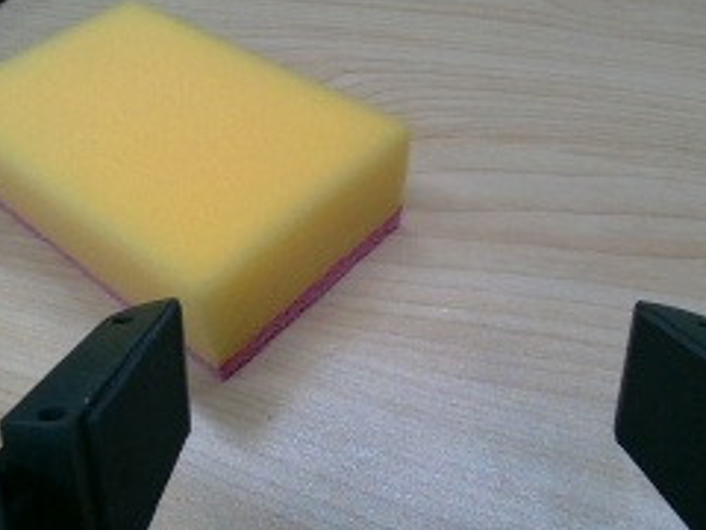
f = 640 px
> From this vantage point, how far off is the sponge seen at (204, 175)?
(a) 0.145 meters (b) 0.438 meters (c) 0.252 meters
a
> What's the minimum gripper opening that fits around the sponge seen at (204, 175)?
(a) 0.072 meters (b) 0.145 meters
a
